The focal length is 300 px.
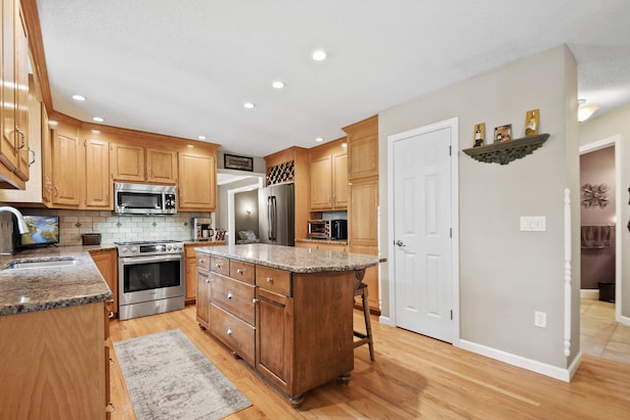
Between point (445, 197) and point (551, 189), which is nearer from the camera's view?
point (551, 189)

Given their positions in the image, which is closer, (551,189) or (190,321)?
(551,189)

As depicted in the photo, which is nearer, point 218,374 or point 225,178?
point 218,374

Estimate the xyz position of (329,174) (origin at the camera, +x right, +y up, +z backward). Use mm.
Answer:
(234, 567, -4779)

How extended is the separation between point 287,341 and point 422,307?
1.75m

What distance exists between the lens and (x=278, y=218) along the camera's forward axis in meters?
5.05

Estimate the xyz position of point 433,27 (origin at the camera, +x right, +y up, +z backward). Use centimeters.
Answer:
(79, 123, -203)

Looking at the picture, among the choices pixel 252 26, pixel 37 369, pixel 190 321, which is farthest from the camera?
pixel 190 321

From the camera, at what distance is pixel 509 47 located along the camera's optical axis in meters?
2.28

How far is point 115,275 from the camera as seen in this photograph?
12.1ft

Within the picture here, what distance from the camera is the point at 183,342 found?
294 cm

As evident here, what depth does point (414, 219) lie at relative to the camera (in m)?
3.18

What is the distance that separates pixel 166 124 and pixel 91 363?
3.39 metres

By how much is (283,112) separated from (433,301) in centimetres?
265

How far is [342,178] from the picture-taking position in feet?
15.0

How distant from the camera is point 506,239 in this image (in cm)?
252

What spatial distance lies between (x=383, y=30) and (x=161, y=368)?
3070 mm

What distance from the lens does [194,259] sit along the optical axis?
168 inches

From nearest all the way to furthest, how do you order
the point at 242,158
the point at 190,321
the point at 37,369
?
the point at 37,369, the point at 190,321, the point at 242,158

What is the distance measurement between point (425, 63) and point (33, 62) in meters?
3.00

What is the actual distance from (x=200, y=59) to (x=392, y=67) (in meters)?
1.57

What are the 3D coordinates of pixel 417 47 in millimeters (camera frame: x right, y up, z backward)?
(767, 1213, -2257)

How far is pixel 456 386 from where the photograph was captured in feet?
7.02
